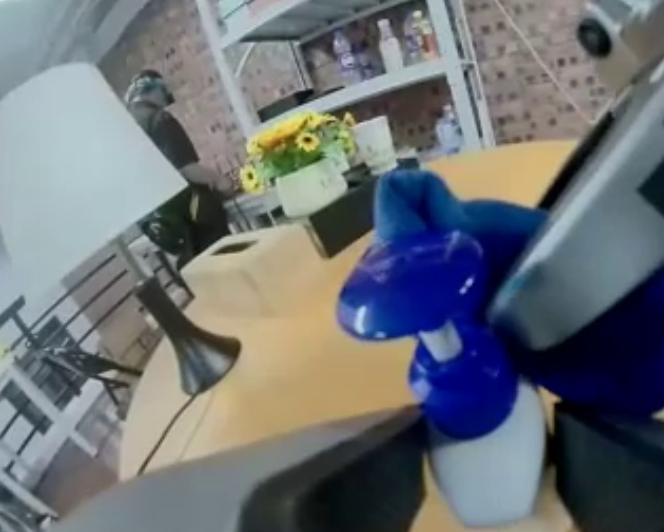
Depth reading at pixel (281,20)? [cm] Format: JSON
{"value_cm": 121.5}
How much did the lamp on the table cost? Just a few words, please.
Can't tell from the photo.
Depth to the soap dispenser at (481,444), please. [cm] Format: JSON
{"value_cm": 6.5}
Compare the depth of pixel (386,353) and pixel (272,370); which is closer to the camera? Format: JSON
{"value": "pixel (386,353)"}
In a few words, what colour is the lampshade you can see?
White.
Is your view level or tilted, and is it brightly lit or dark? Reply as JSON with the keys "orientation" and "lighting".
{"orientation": "tilted", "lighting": "brightly lit"}
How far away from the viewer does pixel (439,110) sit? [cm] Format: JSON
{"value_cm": 148.3}
